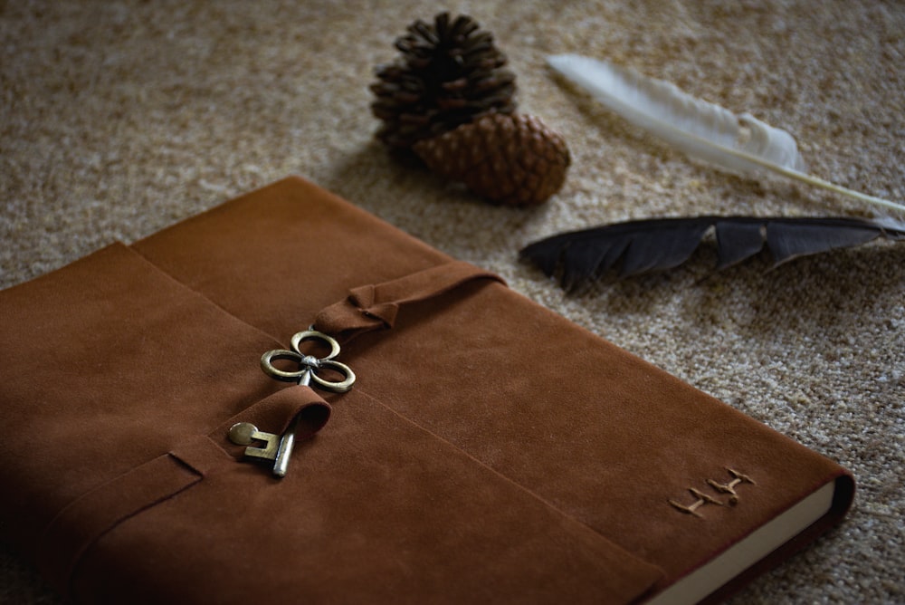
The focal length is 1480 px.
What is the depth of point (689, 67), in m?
0.813
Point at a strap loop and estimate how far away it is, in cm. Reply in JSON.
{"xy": [394, 297], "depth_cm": 56.5}
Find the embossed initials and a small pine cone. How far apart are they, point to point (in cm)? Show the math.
Embossed initials: pixel (710, 499), depth ≈ 48.4 cm
Small pine cone: pixel (500, 158), depth ≈ 69.6 cm
Offset across the image ≈ 14.5 cm
Depth offset = 69.6 − 48.4 = 21.2 cm
Straight-line distance = √(offset across the image² + depth offset²) = √(14.5² + 21.2²) = 25.7 cm
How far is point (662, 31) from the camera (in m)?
0.854
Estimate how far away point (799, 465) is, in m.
0.497
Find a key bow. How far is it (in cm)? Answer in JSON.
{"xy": [309, 363], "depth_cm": 52.4}
